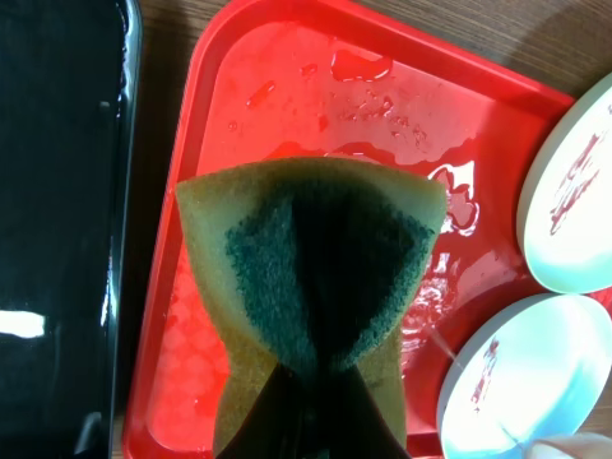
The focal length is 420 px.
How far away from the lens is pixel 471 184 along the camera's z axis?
0.864ft

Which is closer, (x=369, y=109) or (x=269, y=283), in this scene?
(x=269, y=283)

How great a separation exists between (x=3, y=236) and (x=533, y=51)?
0.986 feet

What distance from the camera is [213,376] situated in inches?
10.18

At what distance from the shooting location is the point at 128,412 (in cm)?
24.0

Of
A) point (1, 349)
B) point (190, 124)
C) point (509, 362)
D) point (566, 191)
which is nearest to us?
point (190, 124)

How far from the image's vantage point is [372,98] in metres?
0.221

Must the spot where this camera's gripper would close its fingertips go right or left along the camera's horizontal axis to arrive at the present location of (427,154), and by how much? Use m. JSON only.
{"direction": "right", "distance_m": 0.071}

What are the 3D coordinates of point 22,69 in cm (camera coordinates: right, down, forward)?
(-11.6, -6.5, 17.1)

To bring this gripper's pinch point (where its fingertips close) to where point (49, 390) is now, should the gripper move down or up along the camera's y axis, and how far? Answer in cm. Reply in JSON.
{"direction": "down", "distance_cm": 5.4}

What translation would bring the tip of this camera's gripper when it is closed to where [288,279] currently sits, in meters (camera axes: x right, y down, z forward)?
(-0.005, -0.024, -0.015)

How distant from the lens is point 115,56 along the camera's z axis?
179 mm

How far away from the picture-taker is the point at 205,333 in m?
0.245

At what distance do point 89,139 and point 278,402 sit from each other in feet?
0.541

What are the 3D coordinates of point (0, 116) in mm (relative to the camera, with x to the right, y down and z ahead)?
(-127, -47, 174)

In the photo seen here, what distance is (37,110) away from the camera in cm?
17.7

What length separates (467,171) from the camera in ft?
0.847

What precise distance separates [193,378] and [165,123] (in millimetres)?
153

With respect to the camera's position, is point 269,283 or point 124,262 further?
point 124,262

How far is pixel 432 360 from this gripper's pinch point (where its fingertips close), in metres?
0.251

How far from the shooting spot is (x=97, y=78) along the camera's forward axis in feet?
0.590

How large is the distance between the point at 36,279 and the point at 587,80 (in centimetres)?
34.3

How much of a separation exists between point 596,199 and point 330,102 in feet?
0.710

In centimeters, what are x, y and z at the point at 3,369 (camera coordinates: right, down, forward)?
(-15.6, 7.2, 21.6)

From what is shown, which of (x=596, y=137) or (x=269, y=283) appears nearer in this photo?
(x=269, y=283)

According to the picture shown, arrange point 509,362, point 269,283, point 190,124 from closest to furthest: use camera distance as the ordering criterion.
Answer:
point 269,283
point 190,124
point 509,362

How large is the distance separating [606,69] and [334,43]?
0.634 ft
